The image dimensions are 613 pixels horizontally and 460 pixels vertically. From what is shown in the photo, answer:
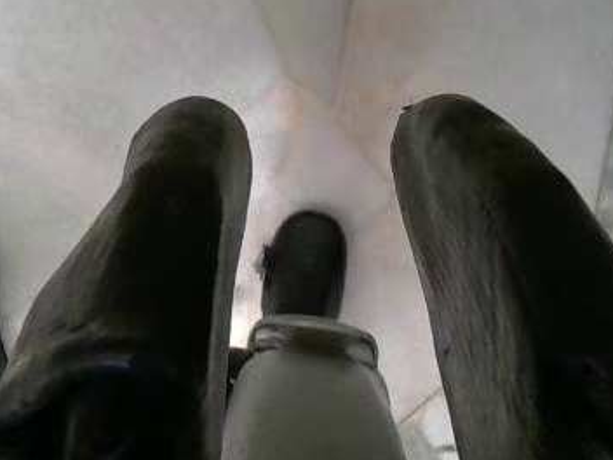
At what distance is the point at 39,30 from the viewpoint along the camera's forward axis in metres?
0.62

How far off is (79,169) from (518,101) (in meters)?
0.40

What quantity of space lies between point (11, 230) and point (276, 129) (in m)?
0.26

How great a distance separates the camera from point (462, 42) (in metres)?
0.62

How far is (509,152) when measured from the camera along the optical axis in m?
0.08

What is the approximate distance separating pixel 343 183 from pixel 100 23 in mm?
260

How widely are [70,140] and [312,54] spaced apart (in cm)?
23.1

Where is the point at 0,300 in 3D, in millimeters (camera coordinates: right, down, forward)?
(-280, 64, 644)

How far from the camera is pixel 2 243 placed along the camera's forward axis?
2.092 feet

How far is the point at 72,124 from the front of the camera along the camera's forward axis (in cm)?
62.7

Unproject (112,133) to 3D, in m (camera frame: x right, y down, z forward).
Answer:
(-0.175, -0.087, 0.629)

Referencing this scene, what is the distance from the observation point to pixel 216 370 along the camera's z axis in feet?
0.27

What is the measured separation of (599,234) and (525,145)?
1.4 cm

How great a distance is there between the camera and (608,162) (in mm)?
658

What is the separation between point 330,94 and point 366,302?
192 mm

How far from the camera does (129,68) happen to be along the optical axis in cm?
62.4

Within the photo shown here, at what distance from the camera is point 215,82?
2.056 feet

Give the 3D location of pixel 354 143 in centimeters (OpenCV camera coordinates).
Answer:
(4.3, -7.8, 63.4)
